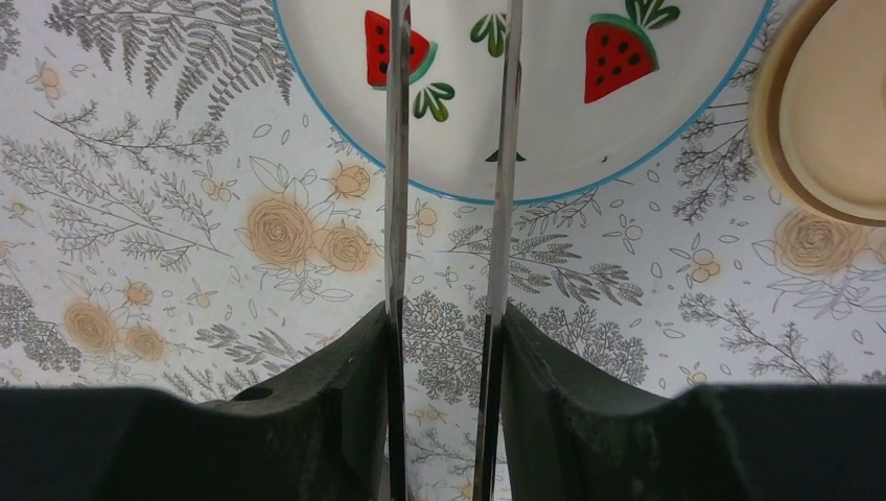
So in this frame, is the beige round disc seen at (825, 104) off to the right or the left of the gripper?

right

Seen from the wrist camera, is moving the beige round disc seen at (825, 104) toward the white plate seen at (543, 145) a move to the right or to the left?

left

